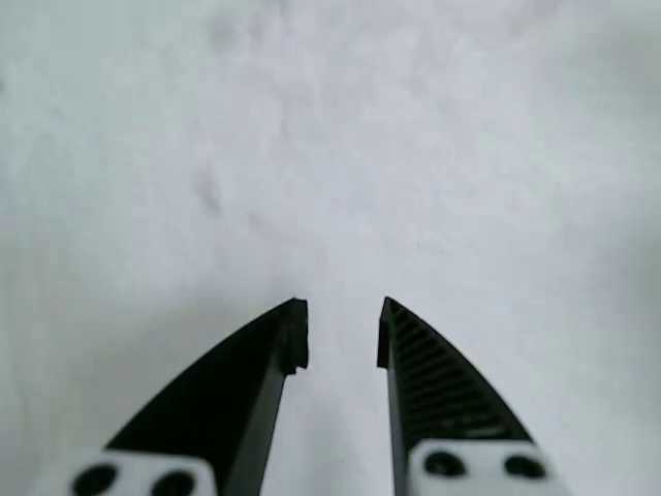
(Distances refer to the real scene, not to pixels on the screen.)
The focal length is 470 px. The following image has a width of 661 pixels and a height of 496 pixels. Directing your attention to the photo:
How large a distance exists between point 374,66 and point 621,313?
125mm

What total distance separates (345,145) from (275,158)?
0.090ft

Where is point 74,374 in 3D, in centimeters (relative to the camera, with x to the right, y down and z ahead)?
(-9.4, 4.7, 17.3)

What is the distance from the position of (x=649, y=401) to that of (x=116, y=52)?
0.237 metres

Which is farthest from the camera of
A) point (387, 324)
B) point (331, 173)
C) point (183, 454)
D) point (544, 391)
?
point (331, 173)

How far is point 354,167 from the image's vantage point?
0.176 m

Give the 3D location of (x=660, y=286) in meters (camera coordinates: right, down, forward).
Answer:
(0.112, 0.013, 0.158)

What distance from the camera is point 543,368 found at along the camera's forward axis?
0.157 meters

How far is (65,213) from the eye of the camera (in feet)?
0.604

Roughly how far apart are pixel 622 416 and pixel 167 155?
0.611ft

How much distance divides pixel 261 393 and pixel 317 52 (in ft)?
0.457

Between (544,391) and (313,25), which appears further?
(313,25)

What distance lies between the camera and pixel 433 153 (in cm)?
17.3

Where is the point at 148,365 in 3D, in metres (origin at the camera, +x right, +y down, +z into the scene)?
(-0.066, 0.043, 0.171)

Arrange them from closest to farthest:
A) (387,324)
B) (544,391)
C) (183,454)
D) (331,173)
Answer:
1. (183,454)
2. (387,324)
3. (544,391)
4. (331,173)

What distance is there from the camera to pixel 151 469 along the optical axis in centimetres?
7.3

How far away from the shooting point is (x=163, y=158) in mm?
184

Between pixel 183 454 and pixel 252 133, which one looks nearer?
pixel 183 454

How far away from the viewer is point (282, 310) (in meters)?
0.129

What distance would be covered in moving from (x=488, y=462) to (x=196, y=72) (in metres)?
0.174

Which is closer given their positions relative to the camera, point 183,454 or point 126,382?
point 183,454

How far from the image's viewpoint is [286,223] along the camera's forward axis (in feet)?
0.572

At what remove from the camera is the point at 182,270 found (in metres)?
0.175
